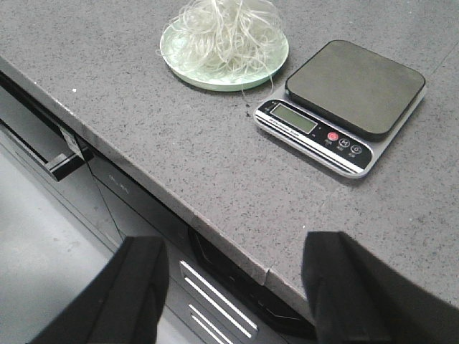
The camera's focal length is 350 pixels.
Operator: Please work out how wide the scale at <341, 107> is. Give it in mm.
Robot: 142mm or so.
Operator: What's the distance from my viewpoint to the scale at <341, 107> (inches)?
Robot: Somewhere near 16.4in.
